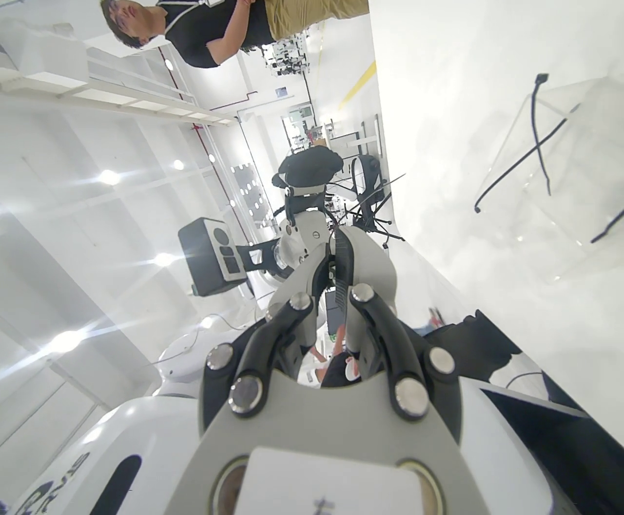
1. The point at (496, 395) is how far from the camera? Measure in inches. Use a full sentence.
In camera coordinates, the point at (496, 395) has a depth of 15.5 in.
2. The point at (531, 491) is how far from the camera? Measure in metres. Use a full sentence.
The distance from the camera to the point at (531, 491) is 0.224 m.
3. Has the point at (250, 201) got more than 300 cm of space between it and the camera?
Yes
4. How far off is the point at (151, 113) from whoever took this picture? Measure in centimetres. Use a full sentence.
The point at (151, 113) lies at roughly 507.6 cm from the camera.
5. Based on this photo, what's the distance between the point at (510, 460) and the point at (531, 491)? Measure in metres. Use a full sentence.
The direct distance between the point at (510, 460) and the point at (531, 491) works out to 0.026 m.
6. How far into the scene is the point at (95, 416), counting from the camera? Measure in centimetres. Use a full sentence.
The distance between the lens and the point at (95, 416) is 322.9 cm.
